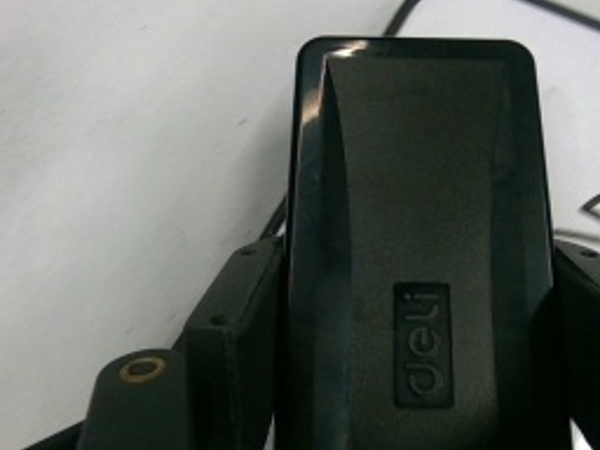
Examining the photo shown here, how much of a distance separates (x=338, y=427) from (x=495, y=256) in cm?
3.6

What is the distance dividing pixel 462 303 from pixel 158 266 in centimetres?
8.3

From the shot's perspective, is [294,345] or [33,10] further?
[33,10]

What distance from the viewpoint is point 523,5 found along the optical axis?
137 mm

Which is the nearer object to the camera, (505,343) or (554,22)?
(505,343)

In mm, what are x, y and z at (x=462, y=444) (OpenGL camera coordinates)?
(24, -32, -70)

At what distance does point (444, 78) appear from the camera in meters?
0.090

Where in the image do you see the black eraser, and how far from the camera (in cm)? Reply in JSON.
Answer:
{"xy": [416, 289], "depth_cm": 7.8}

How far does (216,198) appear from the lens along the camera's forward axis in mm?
137

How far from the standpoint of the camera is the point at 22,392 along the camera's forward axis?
129 mm

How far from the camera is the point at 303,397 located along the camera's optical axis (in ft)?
0.248

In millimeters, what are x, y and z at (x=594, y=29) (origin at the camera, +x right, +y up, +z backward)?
(81, 54, -132)

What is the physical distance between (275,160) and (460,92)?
2.38 inches

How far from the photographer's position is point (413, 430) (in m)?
0.072

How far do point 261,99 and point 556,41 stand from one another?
0.083 m

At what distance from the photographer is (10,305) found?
0.136 metres

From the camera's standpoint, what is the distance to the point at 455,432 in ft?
0.233

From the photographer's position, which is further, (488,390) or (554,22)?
(554,22)
